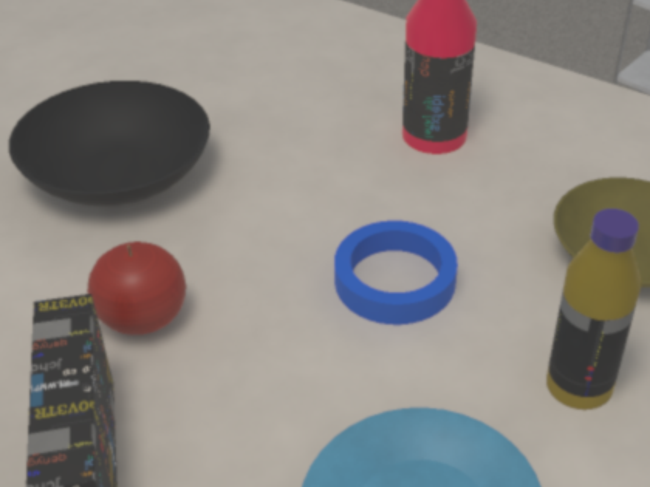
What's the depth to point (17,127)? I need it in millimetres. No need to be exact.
941 millimeters
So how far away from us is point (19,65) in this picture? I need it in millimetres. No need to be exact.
1107 millimeters
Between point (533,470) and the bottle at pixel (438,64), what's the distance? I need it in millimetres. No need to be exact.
399 millimeters
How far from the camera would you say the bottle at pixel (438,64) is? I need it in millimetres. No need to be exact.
910 millimeters
